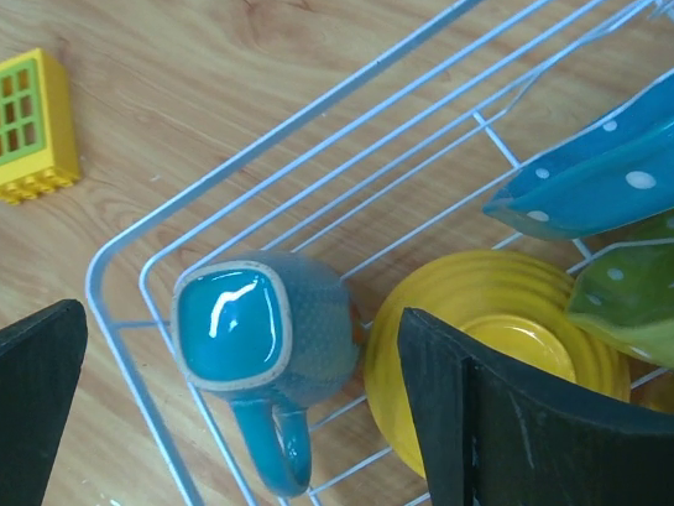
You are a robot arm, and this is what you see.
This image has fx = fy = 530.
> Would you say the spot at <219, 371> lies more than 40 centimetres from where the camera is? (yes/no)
no
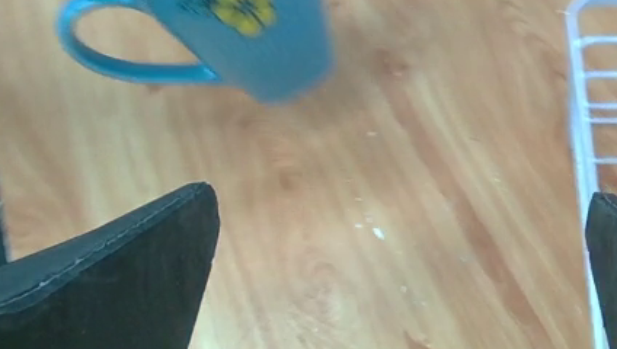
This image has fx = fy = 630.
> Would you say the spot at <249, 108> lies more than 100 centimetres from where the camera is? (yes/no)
no
